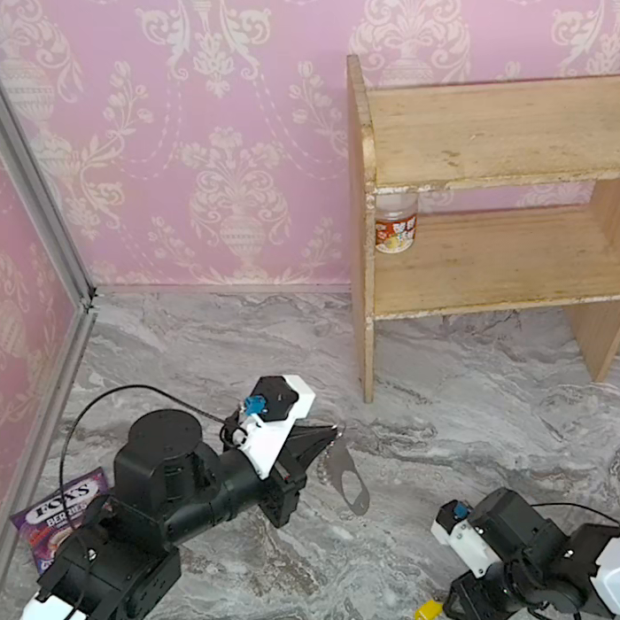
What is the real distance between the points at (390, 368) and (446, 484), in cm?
23.5
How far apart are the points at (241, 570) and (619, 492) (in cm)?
55.6
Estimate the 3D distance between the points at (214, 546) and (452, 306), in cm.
47.1
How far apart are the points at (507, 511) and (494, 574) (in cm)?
10.9
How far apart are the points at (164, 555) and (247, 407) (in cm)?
13.6
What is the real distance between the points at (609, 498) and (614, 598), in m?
0.386
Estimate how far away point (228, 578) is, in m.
0.885
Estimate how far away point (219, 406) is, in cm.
107.4
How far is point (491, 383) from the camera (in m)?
1.096
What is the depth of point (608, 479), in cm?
98.0
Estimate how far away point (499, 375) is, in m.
1.110
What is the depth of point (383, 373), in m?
1.111
